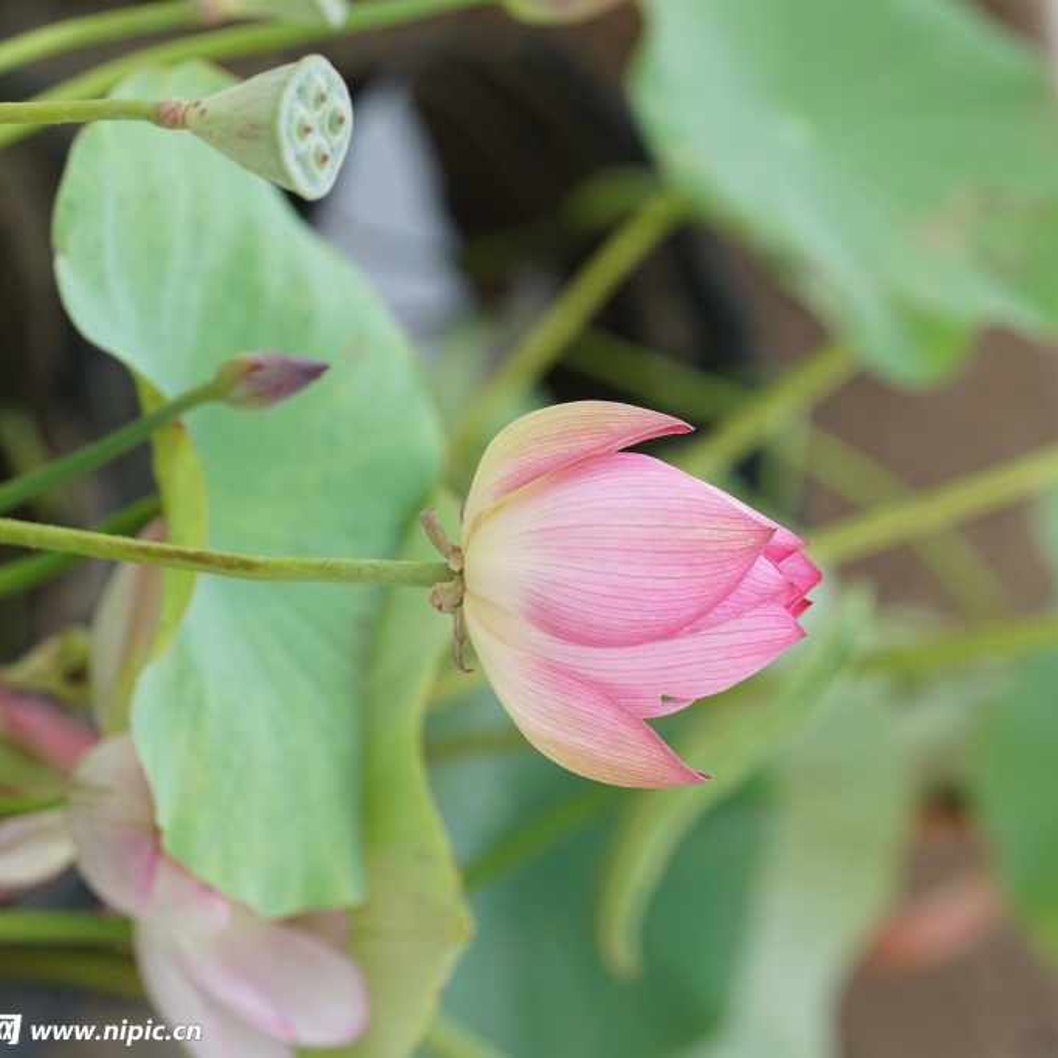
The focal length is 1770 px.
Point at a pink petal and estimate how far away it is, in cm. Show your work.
Position in the image: (668, 660)
Opposite edges: (477, 642), (801, 635)
Apparent size = sqrt((801 - 477)**2 + (642 - 635)**2) = 324 px
Real size ~ 7.2 cm
Distance from the camera = focal length * real size / apparent size = 1770 * 7.2 / 324 = 39.3 cm
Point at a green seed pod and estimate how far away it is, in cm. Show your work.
Position in the image: (278, 124)
Opposite edges: (161, 115), (352, 130)
Apparent size = sqrt((352 - 161)**2 + (130 - 115)**2) = 192 px
Real size ~ 4.0 cm
Distance from the camera = focal length * real size / apparent size = 1770 * 4.0 / 192 = 36.9 cm
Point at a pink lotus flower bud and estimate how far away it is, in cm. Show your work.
Position in the image: (617, 589)
Opposite edges: (541, 411), (699, 779)
Apparent size = sqrt((699 - 541)**2 + (779 - 411)**2) = 400 px
Real size ~ 8.9 cm
Distance from the camera = focal length * real size / apparent size = 1770 * 8.9 / 400 = 39.4 cm
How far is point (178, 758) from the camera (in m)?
0.492
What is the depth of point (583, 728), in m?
0.391
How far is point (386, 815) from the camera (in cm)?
54.5
